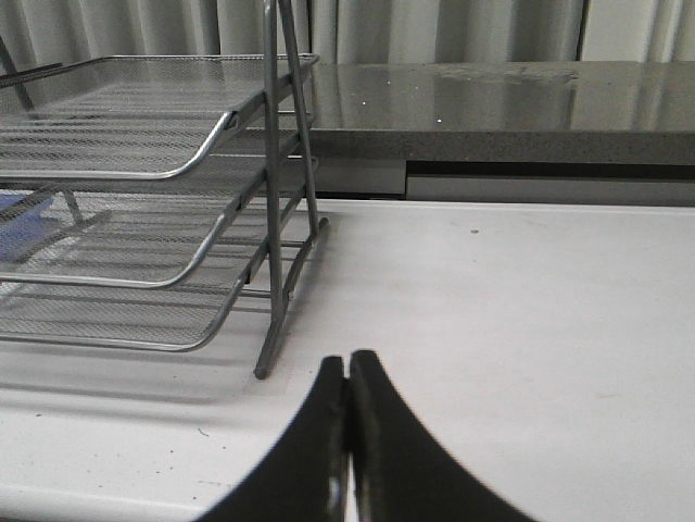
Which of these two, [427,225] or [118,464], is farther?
[427,225]

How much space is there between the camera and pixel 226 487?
314 mm

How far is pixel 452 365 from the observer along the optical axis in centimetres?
40.4

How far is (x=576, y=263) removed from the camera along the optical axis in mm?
536

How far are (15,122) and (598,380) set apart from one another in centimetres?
52.4

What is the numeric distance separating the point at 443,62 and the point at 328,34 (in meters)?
0.283

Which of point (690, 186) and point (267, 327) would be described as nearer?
point (267, 327)

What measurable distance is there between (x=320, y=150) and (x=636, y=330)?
41.4 cm

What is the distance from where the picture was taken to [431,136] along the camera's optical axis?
0.654m

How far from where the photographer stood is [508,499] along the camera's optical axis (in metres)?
0.302

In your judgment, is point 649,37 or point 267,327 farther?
point 649,37

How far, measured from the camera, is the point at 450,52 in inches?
50.85

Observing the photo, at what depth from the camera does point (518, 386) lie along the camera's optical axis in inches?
15.05

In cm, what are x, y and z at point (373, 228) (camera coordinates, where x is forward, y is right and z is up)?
(61.9, 3.4, 2.3)

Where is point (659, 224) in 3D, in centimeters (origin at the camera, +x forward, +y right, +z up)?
(61.2, 35.8, 2.7)

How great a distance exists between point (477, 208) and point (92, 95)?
45.4 cm

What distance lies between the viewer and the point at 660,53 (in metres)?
1.132
